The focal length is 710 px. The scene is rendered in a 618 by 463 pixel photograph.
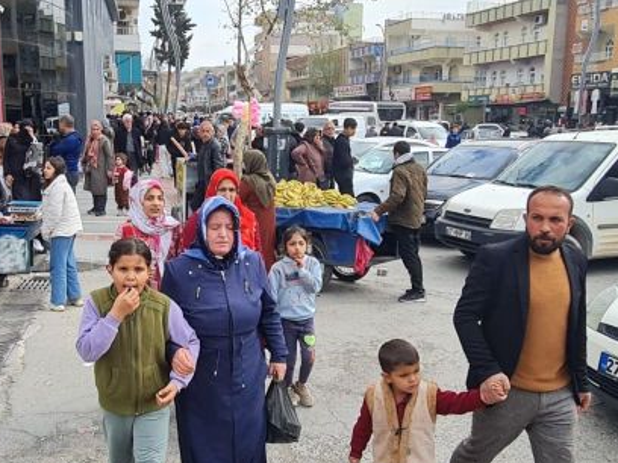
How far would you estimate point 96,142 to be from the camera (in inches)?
509

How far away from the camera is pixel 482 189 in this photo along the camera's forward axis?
33.1 feet

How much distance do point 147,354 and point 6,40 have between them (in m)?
16.6

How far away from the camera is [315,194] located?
8447 mm

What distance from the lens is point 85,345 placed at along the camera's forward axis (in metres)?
2.89

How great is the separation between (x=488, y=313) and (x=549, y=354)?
1.03ft

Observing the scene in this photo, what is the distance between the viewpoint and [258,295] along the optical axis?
3.34 metres

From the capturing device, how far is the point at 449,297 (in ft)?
28.0

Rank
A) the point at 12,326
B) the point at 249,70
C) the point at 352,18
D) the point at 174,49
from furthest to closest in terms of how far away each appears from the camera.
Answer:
the point at 352,18 → the point at 174,49 → the point at 249,70 → the point at 12,326

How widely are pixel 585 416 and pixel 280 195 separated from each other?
4.18 meters

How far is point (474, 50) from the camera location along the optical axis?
191ft

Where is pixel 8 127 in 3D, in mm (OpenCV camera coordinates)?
(-4548, -1577, 10364)

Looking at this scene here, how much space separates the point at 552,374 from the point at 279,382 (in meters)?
1.26

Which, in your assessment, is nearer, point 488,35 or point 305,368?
point 305,368

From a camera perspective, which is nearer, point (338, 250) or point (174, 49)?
point (338, 250)

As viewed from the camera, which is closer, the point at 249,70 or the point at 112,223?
the point at 112,223

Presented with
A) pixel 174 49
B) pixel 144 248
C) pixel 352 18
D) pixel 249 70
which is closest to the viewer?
pixel 144 248

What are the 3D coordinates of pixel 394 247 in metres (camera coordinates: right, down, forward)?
(1.03, 0.19, 8.67)

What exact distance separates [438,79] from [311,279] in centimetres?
6152

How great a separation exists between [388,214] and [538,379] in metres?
4.82

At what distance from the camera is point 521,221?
904 cm

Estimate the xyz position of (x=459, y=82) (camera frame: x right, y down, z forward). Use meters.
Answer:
(12.58, -12.53, 61.15)

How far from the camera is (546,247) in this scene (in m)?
3.17
